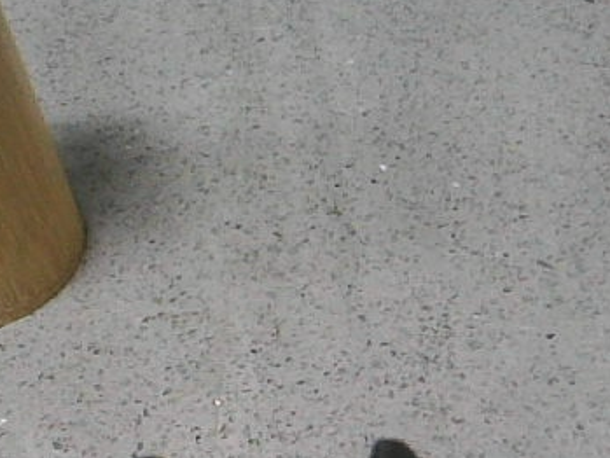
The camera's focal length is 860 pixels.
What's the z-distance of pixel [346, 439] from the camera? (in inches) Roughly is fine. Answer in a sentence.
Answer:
Along the camera's viewing axis, pixel [346, 439] is 11 inches out.
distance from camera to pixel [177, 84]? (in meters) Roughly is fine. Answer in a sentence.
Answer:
Pixel [177, 84] appears at a camera distance of 0.42 meters.
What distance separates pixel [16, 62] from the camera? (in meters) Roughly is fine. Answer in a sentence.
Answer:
From the lens, pixel [16, 62] is about 0.28 meters away.
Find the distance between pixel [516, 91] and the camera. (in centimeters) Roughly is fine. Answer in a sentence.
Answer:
The range from the camera to pixel [516, 91] is 40 centimeters.
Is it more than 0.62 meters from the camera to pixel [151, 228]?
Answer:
no
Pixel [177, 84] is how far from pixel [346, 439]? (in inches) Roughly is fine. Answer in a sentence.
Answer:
The vector from pixel [346, 439] to pixel [177, 84] has a length of 8 inches.
